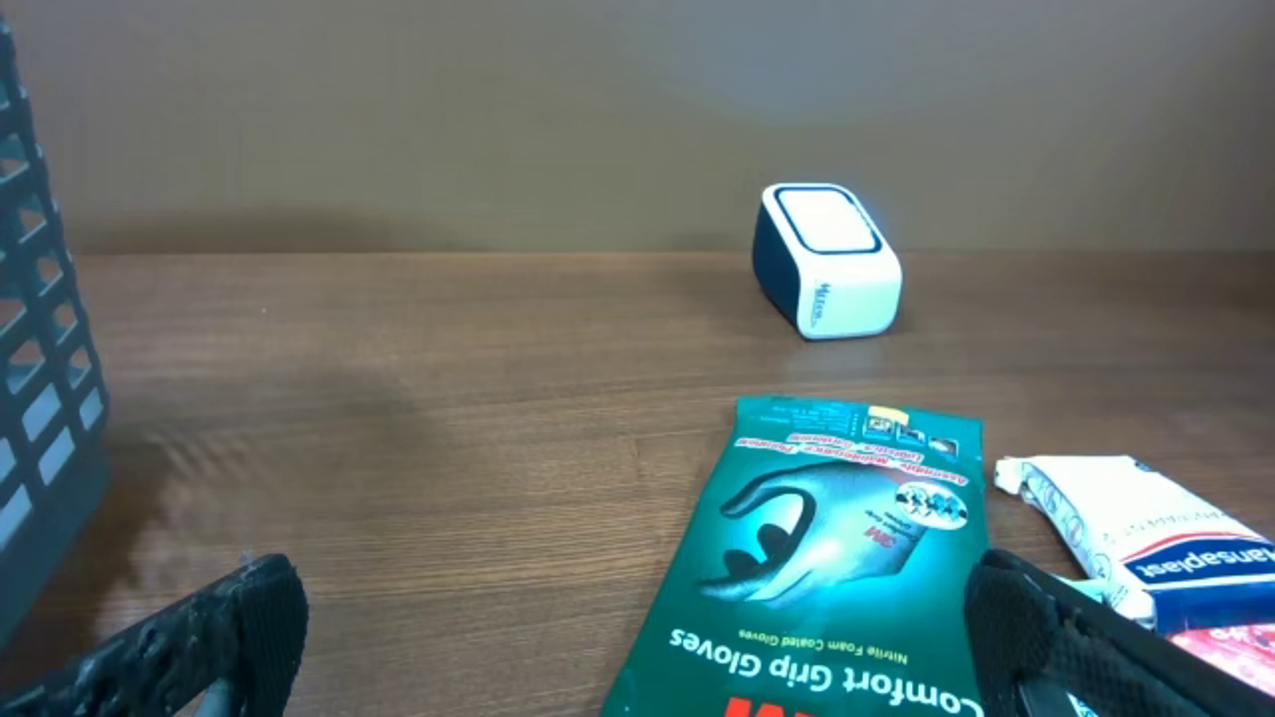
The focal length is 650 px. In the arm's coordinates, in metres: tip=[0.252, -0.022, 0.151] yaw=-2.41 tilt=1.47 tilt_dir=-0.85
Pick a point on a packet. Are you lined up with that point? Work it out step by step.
Packet: at (807, 618)
Going straight down, the gripper lands: below the picture
Error right in the picture ≈ 0.077 m
Error up in the picture ≈ 0.103 m
Picture right, in the arm's axes = (cos(yaw), sin(yaw)) = (cos(-2.41), sin(-2.41)) = (-0.744, -0.668)
Picture up, in the arm's axes = (-sin(yaw), cos(yaw)) = (0.668, -0.744)
Move = error right × picture right + error up × picture up = 0.077 × (-0.744, -0.668) + 0.103 × (0.668, -0.744) = (0.012, -0.128) m
Target = tip + move = (0.252, -0.022) + (0.012, -0.128) = (0.264, -0.150) m
Distance to move = √(0.012² + (-0.128)²) = 0.129 m
Lined up (within 0.02 m)? 0.129 ≥ 0.02, so no
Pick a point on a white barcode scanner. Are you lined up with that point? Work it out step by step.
White barcode scanner: at (825, 261)
Going straight down, the gripper lands: below the picture
Error right in the picture ≈ 0.144 m
Error up in the picture ≈ 0.383 m
Picture right, in the arm's axes = (cos(yaw), sin(yaw)) = (cos(-2.41), sin(-2.41)) = (-0.744, -0.668)
Picture up, in the arm's axes = (-sin(yaw), cos(yaw)) = (0.668, -0.744)
Move = error right × picture right + error up × picture up = 0.144 × (-0.744, -0.668) + 0.383 × (0.668, -0.744) = (0.149, -0.381) m
Target = tip + move = (0.252, -0.022) + (0.149, -0.381) = (0.401, -0.403) m
Distance to move = √(0.149² + (-0.381)²) = 0.409 m
Lined up (within 0.02 m)? 0.409 ≥ 0.02, so no
